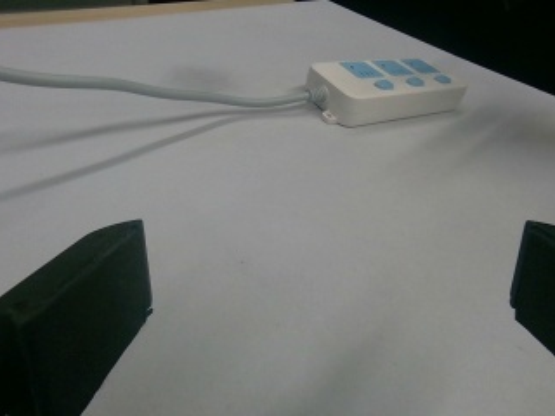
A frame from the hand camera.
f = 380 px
The power strip at pixel (387,89) and the point at (448,316): distance?
21 centimeters

Give the depth of the point at (120,333) relative to the camera.
8 centimeters

I'd like the distance from the camera to the power strip at pixel (387,89).
33 centimeters

